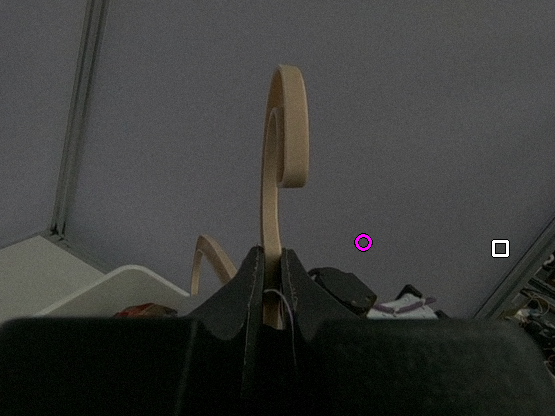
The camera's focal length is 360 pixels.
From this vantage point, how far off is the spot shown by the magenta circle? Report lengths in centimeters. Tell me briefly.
Looks like 74.3 centimeters.

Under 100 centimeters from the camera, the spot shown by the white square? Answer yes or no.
Yes.

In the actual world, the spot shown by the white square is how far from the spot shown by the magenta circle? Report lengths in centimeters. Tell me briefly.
Straight line: 25.7 centimeters.

